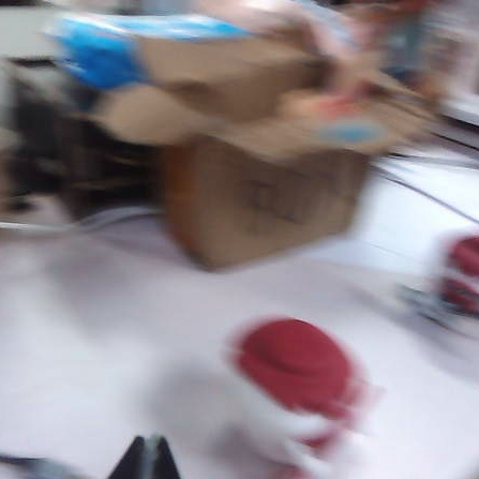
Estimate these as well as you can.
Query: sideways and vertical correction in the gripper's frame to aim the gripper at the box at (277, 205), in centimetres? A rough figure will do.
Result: It's 7 cm to the right and 8 cm down in the gripper's frame.
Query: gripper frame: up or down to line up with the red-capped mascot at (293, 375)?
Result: Move down.
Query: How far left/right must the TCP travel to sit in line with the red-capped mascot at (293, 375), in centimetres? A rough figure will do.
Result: Roughly 5 cm to the right.
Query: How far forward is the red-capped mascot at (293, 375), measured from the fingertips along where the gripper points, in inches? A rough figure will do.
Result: Something like 4 in.
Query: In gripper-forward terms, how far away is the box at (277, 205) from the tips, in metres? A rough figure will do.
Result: Still 0.32 m.
